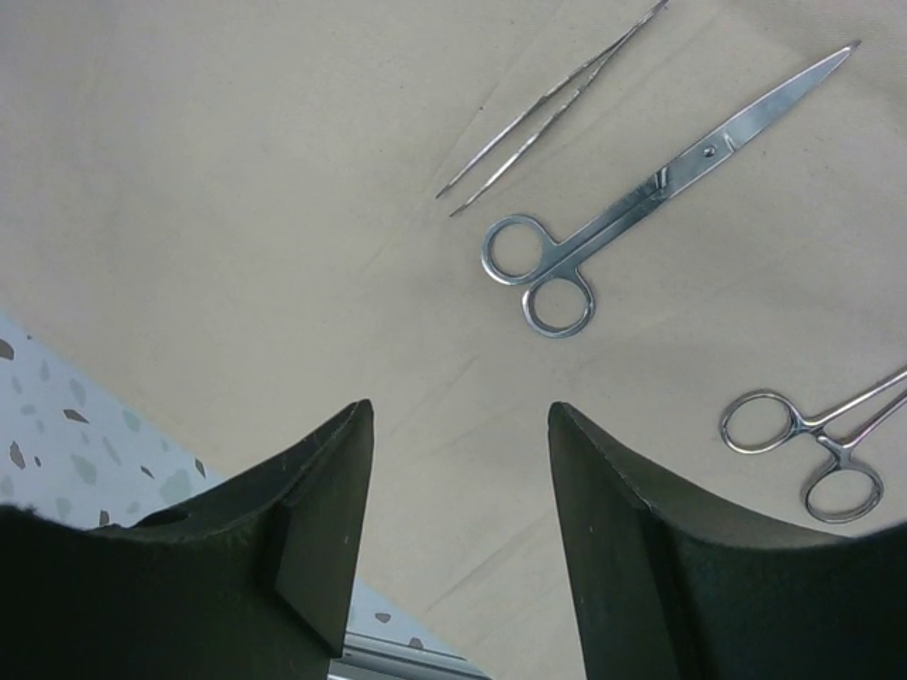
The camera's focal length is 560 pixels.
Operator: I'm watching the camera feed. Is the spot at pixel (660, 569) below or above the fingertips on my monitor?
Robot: Below.
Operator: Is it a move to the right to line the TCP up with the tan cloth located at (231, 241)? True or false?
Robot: False.
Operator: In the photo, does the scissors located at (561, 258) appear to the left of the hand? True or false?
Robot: False.
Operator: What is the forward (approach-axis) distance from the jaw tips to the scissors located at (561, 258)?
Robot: About 3.2in.
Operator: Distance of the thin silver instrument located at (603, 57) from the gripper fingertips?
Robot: About 5.1in.
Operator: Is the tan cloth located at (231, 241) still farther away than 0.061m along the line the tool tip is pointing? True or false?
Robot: True.
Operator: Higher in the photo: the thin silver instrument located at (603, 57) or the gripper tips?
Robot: The thin silver instrument located at (603, 57).
